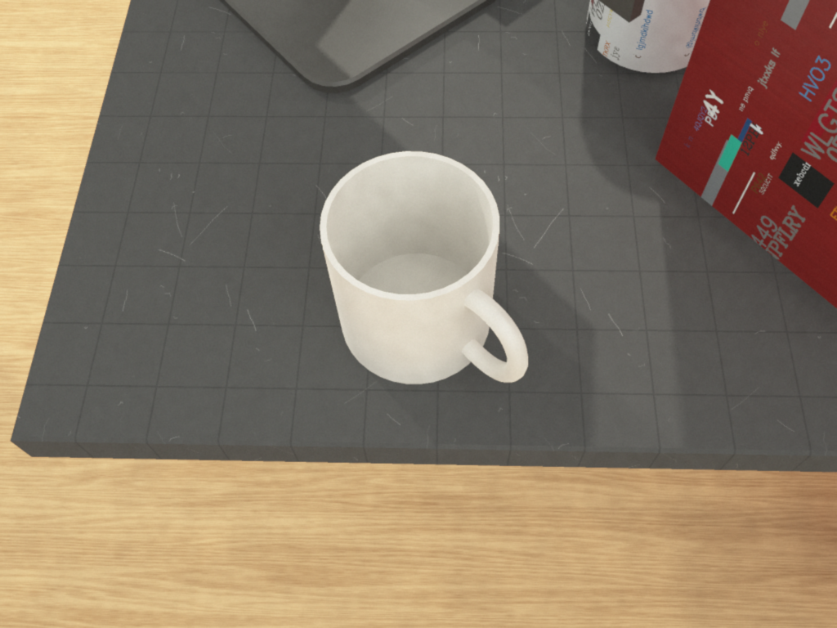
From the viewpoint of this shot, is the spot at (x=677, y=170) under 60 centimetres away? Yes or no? Yes
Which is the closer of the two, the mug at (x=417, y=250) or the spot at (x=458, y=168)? Going with the spot at (x=458, y=168).
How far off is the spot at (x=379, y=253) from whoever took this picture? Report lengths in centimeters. That's 47.6 centimetres.
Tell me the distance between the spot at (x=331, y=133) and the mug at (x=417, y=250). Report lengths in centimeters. About 10.9 centimetres.
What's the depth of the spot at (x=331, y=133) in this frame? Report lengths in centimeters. I'd say 53.6 centimetres.
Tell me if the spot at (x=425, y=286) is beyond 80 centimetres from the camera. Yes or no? No
